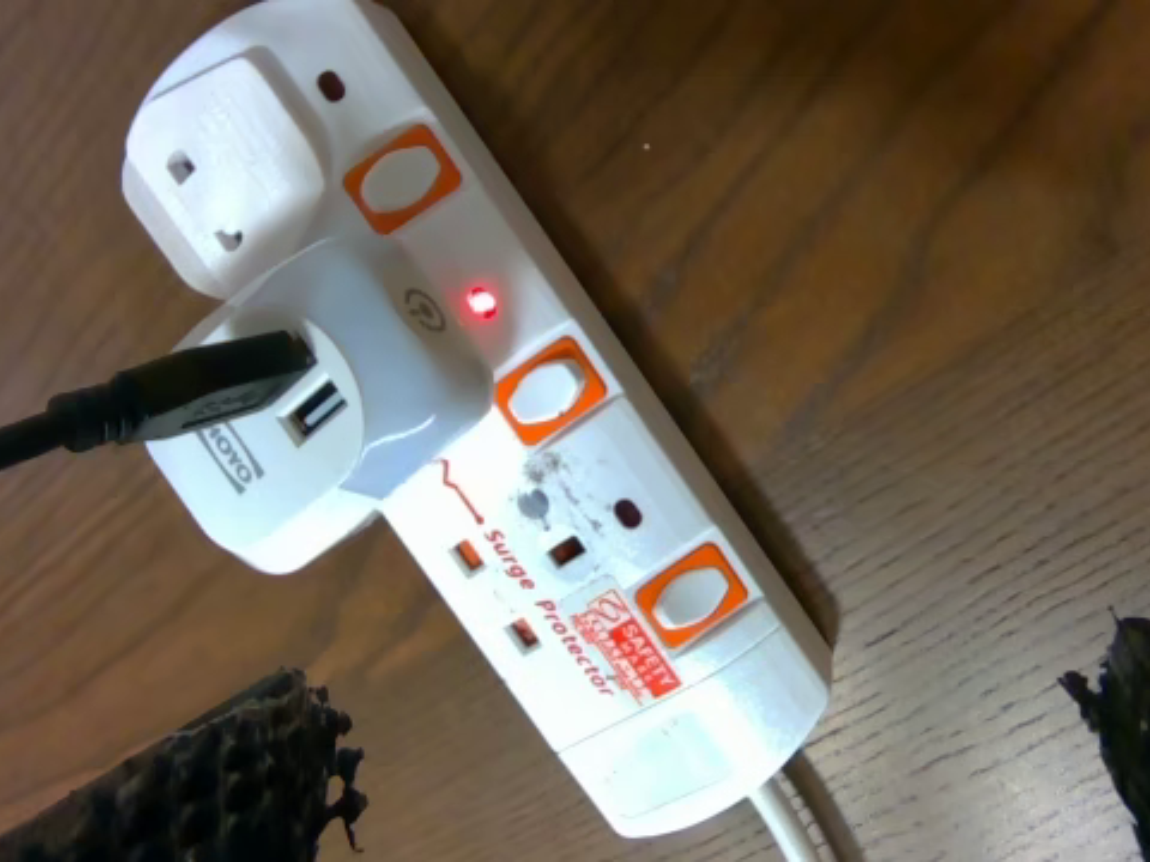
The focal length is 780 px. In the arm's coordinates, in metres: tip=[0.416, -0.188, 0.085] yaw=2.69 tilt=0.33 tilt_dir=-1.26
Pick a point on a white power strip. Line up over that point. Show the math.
White power strip: at (475, 422)
Going straight down, the gripper lands at: (775, 504)
Offset right in the image ≈ -0.054 m
Offset up in the image ≈ 0.024 m
Image right, in the arm's axes = (cos(yaw), sin(yaw)) = (cos(2.69), sin(2.69)) = (-0.900, 0.436)
Image up, in the arm's axes = (-sin(yaw), cos(yaw)) = (-0.436, -0.900)
Move = offset right × image right + offset up × image up = -0.054 × (-0.900, 0.436) + 0.024 × (-0.436, -0.900) = (0.038, -0.045) m
Goal = tip + move = (0.416, -0.188) + (0.038, -0.045) = (0.454, -0.233) m
Distance to move = √(0.038² + (-0.045)²) = 0.059 m
Lined up already (within 0.02 m)? 0.059 ≥ 0.02, so no
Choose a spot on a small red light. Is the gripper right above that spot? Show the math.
Small red light: at (480, 298)
Going straight down, the gripper lands at: (775, 504)
Offset right in the image ≈ -0.060 m
Offset up in the image ≈ 0.048 m
Image right, in the arm's axes = (cos(yaw), sin(yaw)) = (cos(2.69), sin(2.69)) = (-0.900, 0.436)
Image up, in the arm's axes = (-sin(yaw), cos(yaw)) = (-0.436, -0.900)
Move = offset right × image right + offset up × image up = -0.060 × (-0.900, 0.436) + 0.048 × (-0.436, -0.900) = (0.033, -0.069) m
Goal = tip + move = (0.416, -0.188) + (0.033, -0.069) = (0.449, -0.257) m
Distance to move = √(0.033² + (-0.069)²) = 0.076 m
Lined up (within 0.02 m)? 0.076 ≥ 0.02, so no
